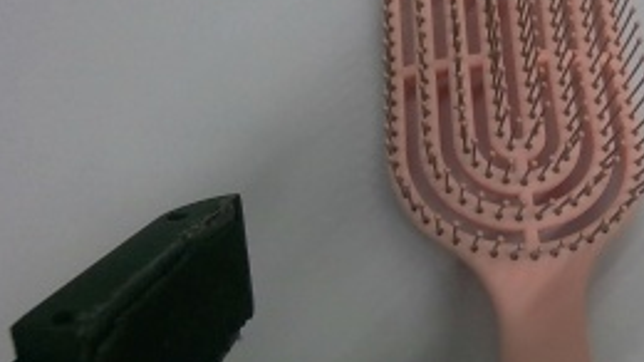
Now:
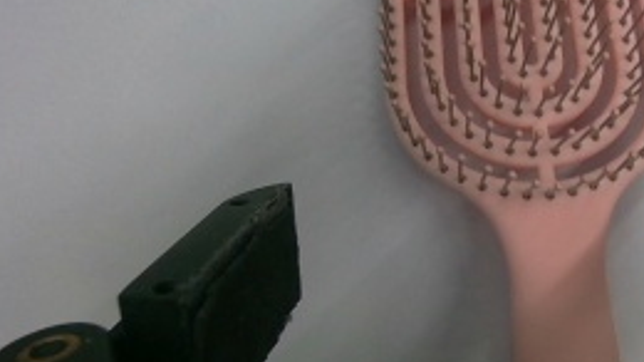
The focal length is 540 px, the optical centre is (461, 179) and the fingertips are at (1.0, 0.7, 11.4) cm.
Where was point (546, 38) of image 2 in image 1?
[530, 115]
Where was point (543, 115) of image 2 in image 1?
[528, 184]
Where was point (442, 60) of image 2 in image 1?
[438, 134]
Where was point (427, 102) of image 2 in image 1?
[425, 172]
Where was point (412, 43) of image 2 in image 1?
[412, 118]
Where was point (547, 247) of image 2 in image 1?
[531, 303]
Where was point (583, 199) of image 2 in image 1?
[564, 259]
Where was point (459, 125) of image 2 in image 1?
[454, 192]
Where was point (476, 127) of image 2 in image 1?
[469, 195]
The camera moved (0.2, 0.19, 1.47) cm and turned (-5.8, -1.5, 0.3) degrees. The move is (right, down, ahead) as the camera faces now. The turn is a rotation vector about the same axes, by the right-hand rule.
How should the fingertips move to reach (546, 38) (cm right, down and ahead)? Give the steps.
Match in image 1: (530, 115)
Lens distortion: small
Without the rotation = (530, 115) rotated by (5.8, 1.5, -0.3) degrees = (545, 58)
Disparity in y = 58 - 38 = 20 px
Pixels from centre = 58 - 179 = -121 px
Depth = (focal length * move down - pixels from centre * move ahead) / disparity = (540 * 0.19 - (-121) * 1.47) / 20 = (102.6 - (-177.87)) / 20 = 280.47 / 20 = 14.0 cm
Right of the camera = (x - centre x) * depth / focal length = (546 - 461) * 14.0 / 540 = 2.2 cm
Down from the camera = (y - centre y) * depth / focal length = (38 - 179) * 14.0 / 540 = -3.7 cm
From the fingertips = (right, down, depth) - fingertips = (2.2, -3.7, 14.0) - (1.0, 0.7, 11.4) = (1.2, -4.4, 2.6) cm
Between the fingers? no
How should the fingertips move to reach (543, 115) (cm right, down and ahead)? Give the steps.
Match in image 1: (528, 184)
Lens distortion: small
Without the rotation = (528, 184) rotated by (5.8, 1.5, -0.3) degrees = (543, 129)
Disparity in y = 129 - 115 = 14 px
Pixels from centre = 129 - 179 = -50 px
Depth = (focal length * move down - pixels from centre * move ahead) / disparity = (540 * 0.19 - (-50) * 1.47) / 14 = (102.6 - (-73.5)) / 14 = 176.1 / 14 = 12.6 cm
Right of the camera = (x - centre x) * depth / focal length = (543 - 461) * 12.6 / 540 = 1.9 cm
Down from the camera = (y - centre y) * depth / focal length = (115 - 179) * 12.6 / 540 = -1.5 cm
From the fingertips = (right, down, depth) - fingertips = (1.9, -1.5, 12.6) - (1.0, 0.7, 11.4) = (0.9, -2.2, 1.2) cm
Between the fingers? no
